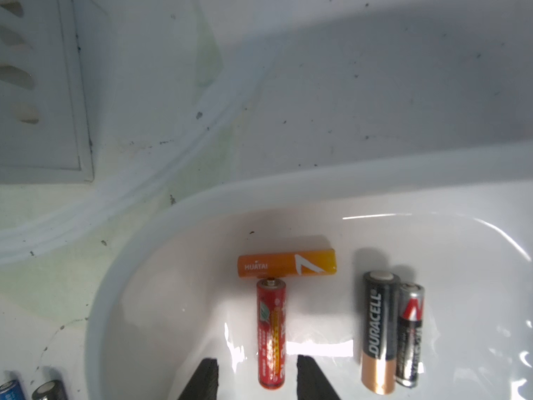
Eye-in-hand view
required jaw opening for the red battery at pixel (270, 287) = 1.3 centimetres
